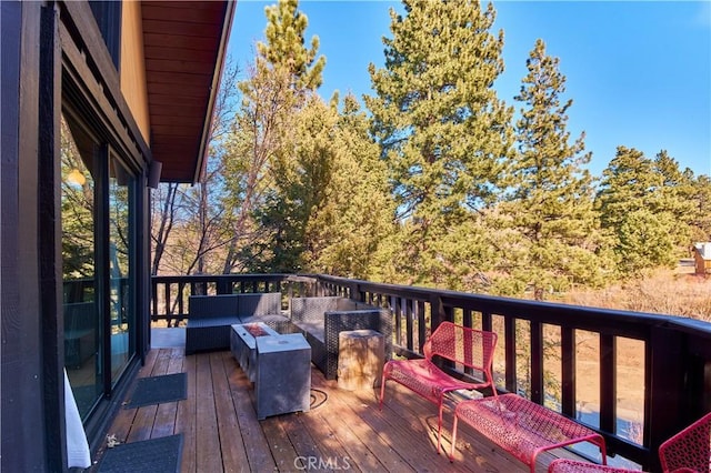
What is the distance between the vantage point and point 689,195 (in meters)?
18.3

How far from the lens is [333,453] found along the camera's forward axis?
7.09 ft

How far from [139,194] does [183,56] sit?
1.48 m

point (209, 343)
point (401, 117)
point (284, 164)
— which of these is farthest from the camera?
point (401, 117)

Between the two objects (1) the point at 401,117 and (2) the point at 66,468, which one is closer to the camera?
(2) the point at 66,468

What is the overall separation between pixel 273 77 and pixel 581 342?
488 inches

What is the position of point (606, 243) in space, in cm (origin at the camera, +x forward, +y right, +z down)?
(1480, 1004, 29)

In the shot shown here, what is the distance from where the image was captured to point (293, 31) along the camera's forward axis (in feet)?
36.3

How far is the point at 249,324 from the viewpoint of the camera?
404 centimetres

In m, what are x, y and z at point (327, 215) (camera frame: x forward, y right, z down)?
(9.90, -0.76, -0.55)

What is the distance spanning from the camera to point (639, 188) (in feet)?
55.9

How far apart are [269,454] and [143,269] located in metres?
2.71

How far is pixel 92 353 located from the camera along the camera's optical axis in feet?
7.50

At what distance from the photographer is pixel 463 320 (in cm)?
290

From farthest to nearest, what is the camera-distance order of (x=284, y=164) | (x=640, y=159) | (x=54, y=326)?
(x=640, y=159), (x=284, y=164), (x=54, y=326)

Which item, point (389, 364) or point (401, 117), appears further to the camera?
point (401, 117)

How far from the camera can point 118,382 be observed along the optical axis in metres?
2.87

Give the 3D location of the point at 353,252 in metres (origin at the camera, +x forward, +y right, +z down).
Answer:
(10.23, -0.05, 0.45)

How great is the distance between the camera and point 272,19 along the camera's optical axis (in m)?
10.9

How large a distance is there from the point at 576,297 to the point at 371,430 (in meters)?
13.4

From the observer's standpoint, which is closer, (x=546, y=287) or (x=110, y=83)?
(x=110, y=83)

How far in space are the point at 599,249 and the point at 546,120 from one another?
220 inches

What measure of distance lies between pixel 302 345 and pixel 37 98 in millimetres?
2162
